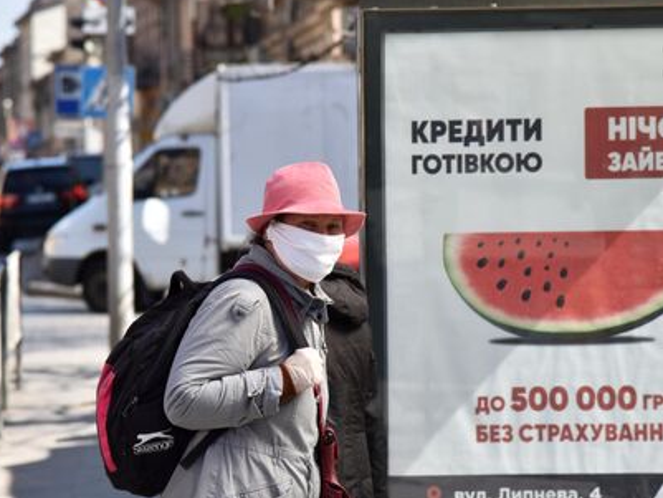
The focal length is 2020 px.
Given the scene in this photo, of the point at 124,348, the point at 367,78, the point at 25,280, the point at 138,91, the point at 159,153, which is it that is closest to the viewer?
the point at 124,348

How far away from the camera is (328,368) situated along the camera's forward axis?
17.1ft

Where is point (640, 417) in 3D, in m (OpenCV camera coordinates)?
(0.86, 0.47, 5.61)

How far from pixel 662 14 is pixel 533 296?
0.85 m

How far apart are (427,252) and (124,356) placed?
121cm

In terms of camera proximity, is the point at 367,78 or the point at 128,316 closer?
the point at 367,78

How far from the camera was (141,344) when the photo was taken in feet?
15.4

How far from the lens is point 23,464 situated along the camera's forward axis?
37.4ft

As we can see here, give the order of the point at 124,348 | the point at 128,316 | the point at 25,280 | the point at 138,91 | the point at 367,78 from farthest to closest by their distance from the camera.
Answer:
the point at 138,91, the point at 25,280, the point at 128,316, the point at 367,78, the point at 124,348

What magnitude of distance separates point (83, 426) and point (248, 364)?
8.49m

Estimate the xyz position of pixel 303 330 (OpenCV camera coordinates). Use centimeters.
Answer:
(-7, 19, 476)

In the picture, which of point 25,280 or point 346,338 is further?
point 25,280

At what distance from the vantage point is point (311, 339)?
4.79m

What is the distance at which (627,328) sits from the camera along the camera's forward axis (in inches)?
221

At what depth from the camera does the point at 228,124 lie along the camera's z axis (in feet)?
64.3

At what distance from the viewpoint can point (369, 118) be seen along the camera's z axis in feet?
18.2

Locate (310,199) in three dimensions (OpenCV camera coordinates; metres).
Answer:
(-0.05, -0.12, 4.74)

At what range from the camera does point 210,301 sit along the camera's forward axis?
4.63m

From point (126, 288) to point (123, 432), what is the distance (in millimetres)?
9735

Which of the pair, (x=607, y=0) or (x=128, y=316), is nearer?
(x=607, y=0)

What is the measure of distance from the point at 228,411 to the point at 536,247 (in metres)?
1.39

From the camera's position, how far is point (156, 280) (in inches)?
837

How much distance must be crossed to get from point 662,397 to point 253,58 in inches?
1280
